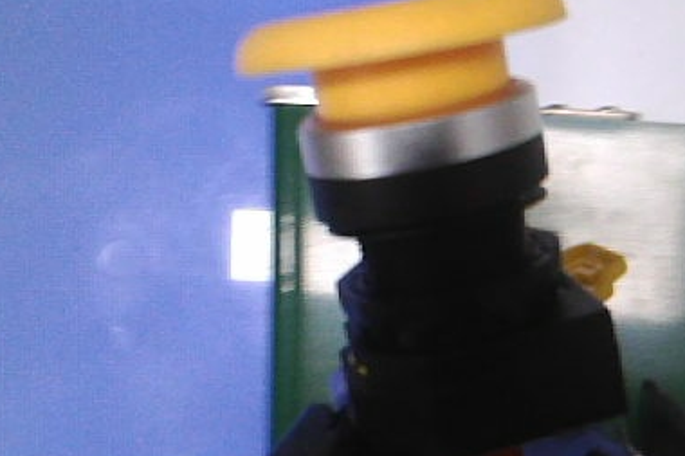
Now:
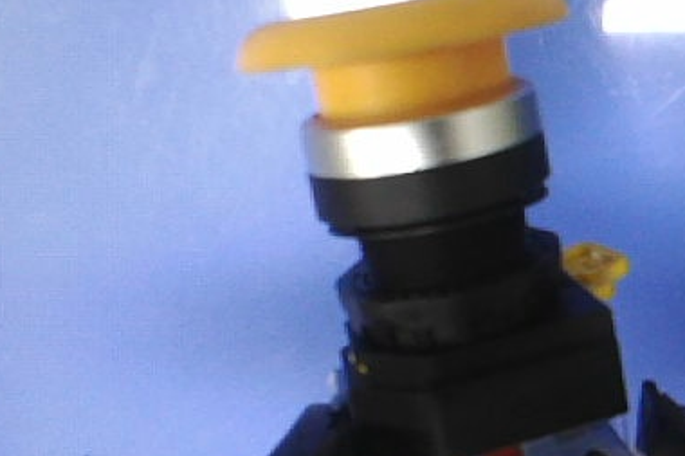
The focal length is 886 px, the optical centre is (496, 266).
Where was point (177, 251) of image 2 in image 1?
[7, 297]
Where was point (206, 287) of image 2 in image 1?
[19, 318]
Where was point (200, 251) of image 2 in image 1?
[20, 298]
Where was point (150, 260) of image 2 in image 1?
out of view
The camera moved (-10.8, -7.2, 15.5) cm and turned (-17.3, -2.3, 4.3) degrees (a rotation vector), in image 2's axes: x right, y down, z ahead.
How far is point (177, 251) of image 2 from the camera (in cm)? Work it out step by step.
Match in image 1: (7, 297)
Lens distortion: small
With the camera's turn undone = (7, 297) rotated by (17.3, 2.3, -4.3) degrees = (33, 63)
Shift in y = 63 - 251 = -188 px
Pixels from centre = 63 - 266 = -203 px
Depth = (focal length * move down - pixels from centre * move ahead) / shift = (886 * (-7.2) - (-203) * 15.5) / (-188) = (-6379.2 - (-3146.5)) / (-188) = -3232.7 / (-188) = 17.2 cm
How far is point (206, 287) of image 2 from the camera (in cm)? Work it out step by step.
Match in image 1: (19, 318)
Lens distortion: small
With the camera's turn undone = (19, 318) rotated by (17.3, 2.3, -4.3) degrees = (49, 83)
Shift in y = 83 - 287 = -204 px
Pixels from centre = 83 - 266 = -183 px
Depth = (focal length * move down - pixels from centre * move ahead) / shift = (886 * (-7.2) - (-183) * 15.5) / (-204) = (-6379.2 - (-2836.5)) / (-204) = -3542.7 / (-204) = 17.4 cm
